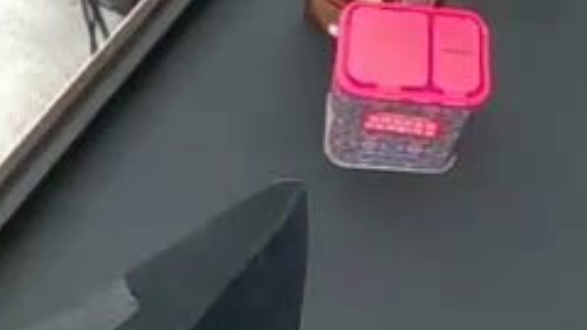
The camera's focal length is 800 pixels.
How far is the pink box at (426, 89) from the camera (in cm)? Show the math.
Physical span ≈ 6.5 cm
Opposite edges: (334, 82), (487, 94)
Span in pixels = √((487 - 334)² + (94 - 82)²) = 153 px
Distance from the camera = focal length × physical span / span in pixels = 800 × 6.5 / 153 = 34.0 cm
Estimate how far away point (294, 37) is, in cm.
43.1
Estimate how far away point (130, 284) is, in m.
0.075
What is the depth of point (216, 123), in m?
0.400
